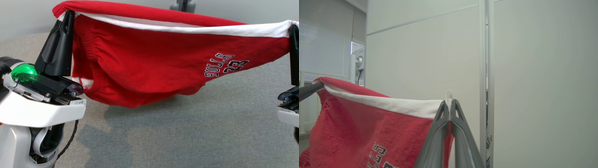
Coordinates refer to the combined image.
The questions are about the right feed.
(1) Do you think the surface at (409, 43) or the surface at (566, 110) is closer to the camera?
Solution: The surface at (566, 110) is the nearer one.
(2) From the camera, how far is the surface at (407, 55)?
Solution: It's 855 mm away.
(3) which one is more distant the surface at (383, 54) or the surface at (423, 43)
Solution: Probably the surface at (383, 54).
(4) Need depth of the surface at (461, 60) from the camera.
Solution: It's roughly 696 mm from the lens.
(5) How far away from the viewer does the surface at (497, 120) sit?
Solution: Around 610 mm.
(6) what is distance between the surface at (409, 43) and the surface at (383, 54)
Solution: Around 270 mm, point to point.
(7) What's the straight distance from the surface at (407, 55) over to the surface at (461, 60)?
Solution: Straight line: 425 mm.
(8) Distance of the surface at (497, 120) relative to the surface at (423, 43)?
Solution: approx 694 mm
